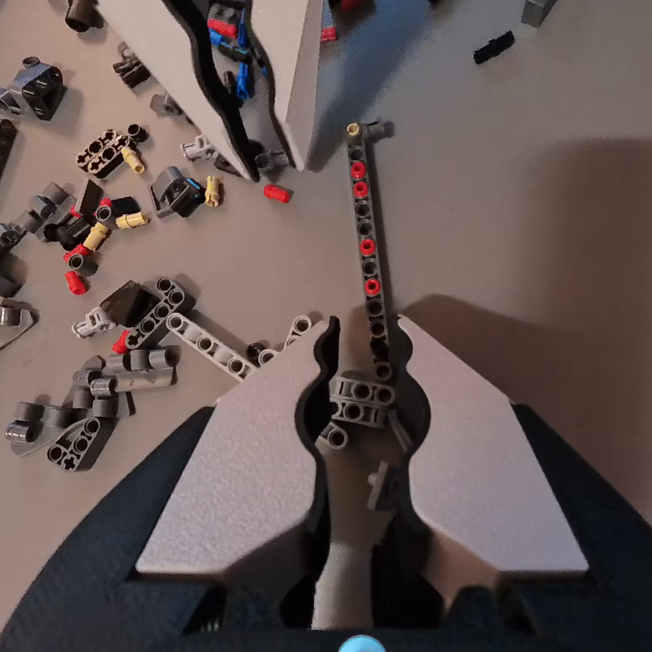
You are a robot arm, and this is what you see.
Which is the more faraway one, pixel <94, 416> or pixel <623, 320>? Answer in JSON. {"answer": "pixel <94, 416>"}
Which is the more faraway one, pixel <293, 284> or pixel <493, 346>? Answer in JSON. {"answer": "pixel <293, 284>"}
Which is the more faraway one, pixel <491, 158> or pixel <375, 570>? Answer in JSON. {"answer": "pixel <491, 158>"}
Can you tell how far pixel <609, 178> is from the camera? Report lengths in millimeters. Answer in JSON. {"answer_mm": 159}
Report the point-to-point distance between pixel <609, 178> and pixel <94, 416>. Report lengths in millimeters. Answer in JSON. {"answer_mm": 217}
Estimate the real-world distance between pixel <623, 320> and pixel <491, 158>. Report lengths in millimeters. Answer in JSON. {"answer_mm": 80}
